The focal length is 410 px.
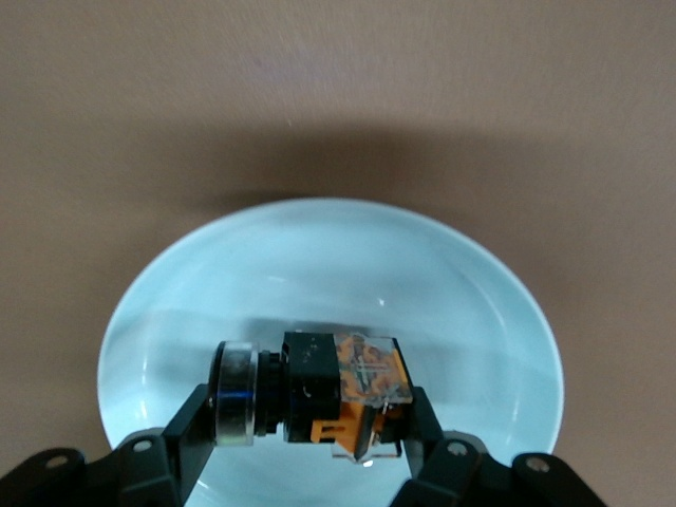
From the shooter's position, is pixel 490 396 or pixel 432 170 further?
pixel 490 396

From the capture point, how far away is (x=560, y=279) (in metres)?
0.163

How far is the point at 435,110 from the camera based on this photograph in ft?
0.463

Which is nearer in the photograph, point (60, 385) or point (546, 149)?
point (546, 149)

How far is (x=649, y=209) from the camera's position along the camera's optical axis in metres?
0.153

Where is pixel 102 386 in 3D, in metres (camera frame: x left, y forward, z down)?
(0.093, 0.158, 0.051)

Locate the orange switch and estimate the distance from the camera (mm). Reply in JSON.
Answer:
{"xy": [340, 393], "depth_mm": 137}

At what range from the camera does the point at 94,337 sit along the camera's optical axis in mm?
174

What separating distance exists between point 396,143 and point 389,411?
0.093 meters

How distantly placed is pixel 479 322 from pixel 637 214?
0.236 ft

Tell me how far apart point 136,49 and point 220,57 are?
2.8cm

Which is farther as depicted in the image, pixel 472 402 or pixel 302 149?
pixel 472 402

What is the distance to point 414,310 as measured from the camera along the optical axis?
0.549ft

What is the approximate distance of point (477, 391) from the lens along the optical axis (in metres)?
0.181

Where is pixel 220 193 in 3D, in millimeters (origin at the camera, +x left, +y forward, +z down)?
(45, 152, -23)

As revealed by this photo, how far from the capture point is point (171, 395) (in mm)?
176

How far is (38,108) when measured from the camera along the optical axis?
0.141 meters

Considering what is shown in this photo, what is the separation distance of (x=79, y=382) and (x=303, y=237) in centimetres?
12.5

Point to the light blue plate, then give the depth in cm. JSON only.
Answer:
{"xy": [317, 269], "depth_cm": 16.0}
